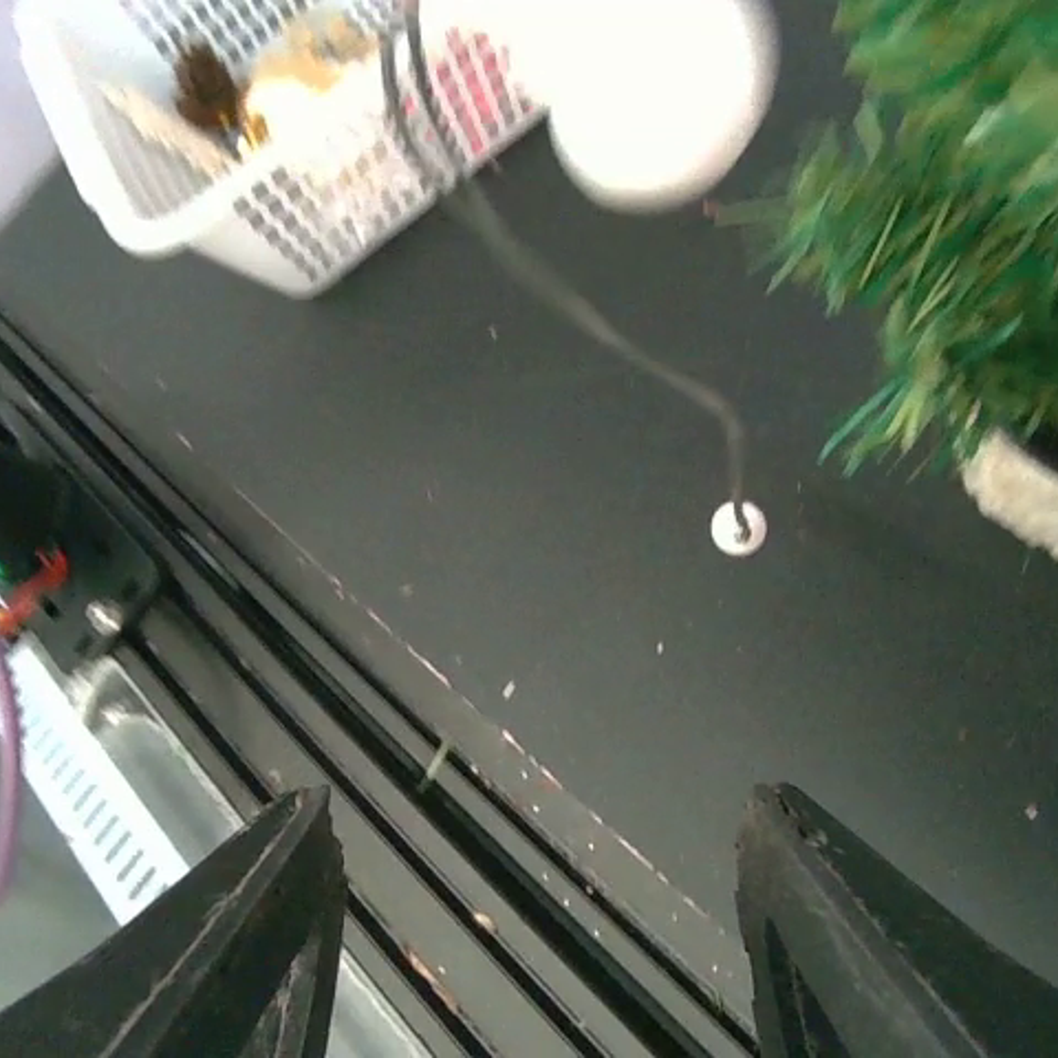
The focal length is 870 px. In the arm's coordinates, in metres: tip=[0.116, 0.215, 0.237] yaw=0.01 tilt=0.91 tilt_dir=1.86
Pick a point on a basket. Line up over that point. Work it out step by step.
Basket: at (292, 214)
Spot straight below the gripper: (762, 878)
Gap right in the picture ~ -0.167 m
Gap up in the picture ~ 0.278 m
Picture right, in the arm's axes = (cos(yaw), sin(yaw)) = (cos(0.01), sin(0.01)) = (1.000, 0.010)
Picture up, in the arm's axes = (-sin(yaw), cos(yaw)) = (-0.010, 1.000)
Move = gap right * picture right + gap up * picture up = -0.167 * (1.000, 0.010) + 0.278 * (-0.010, 1.000) = (-0.170, 0.276) m
New position = tip + move = (0.116, 0.215) + (-0.170, 0.276) = (-0.054, 0.491) m
Length of the move = sqrt((-0.170)**2 + 0.276**2) = 0.324 m
Lined up to begin with (within 0.02 m)? 0.324 >= 0.02, so no
